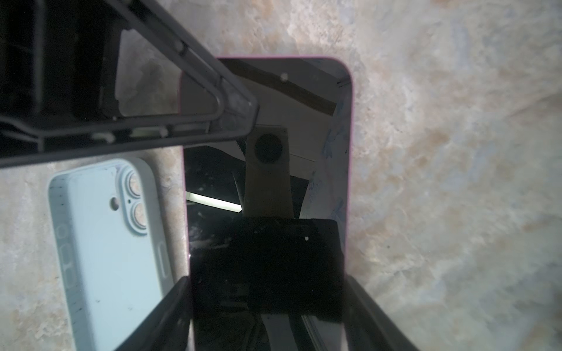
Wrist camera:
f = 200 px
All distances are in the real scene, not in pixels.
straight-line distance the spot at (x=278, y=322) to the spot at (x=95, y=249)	125 millimetres
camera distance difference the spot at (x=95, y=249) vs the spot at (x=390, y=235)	37 millimetres
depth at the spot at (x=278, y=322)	92 millimetres
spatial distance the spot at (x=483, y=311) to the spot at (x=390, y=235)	48 millimetres
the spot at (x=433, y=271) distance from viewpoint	89 millimetres
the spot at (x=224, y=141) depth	81 millimetres
